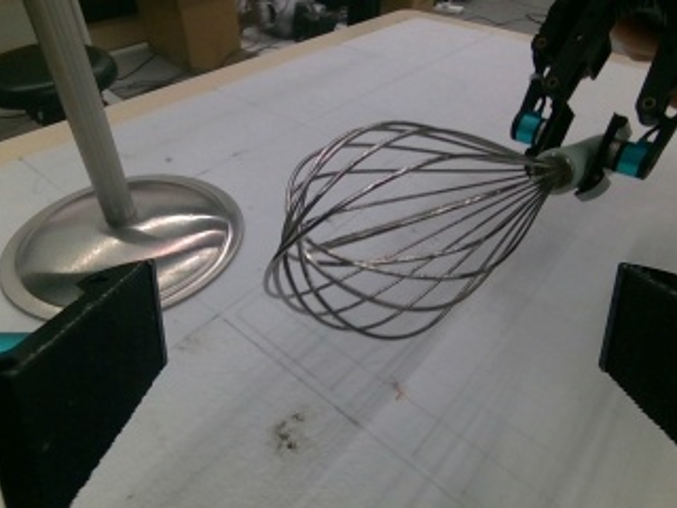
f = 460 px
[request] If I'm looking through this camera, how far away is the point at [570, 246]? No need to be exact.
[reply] Roughly 12 inches from the viewpoint.
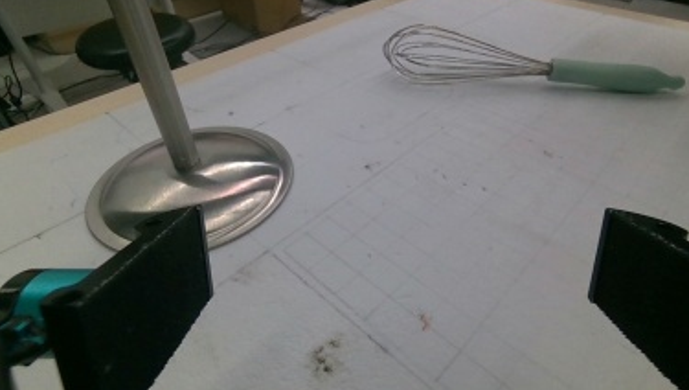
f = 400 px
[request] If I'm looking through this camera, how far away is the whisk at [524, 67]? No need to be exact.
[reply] Roughly 16 inches from the viewpoint.
